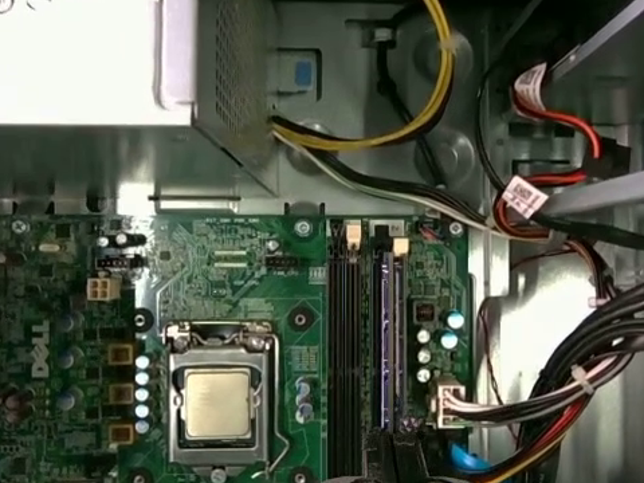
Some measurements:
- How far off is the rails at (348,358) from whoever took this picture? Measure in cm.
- It's roughly 24.8 cm from the lens.
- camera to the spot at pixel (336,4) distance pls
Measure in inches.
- About 10.6 in from the camera.
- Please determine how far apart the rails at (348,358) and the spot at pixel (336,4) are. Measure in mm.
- Somewhere around 176 mm.
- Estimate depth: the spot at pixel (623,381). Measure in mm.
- Close to 268 mm.
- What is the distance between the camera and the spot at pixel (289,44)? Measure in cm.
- I'd say 26.8 cm.
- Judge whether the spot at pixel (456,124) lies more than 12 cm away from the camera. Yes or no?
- yes
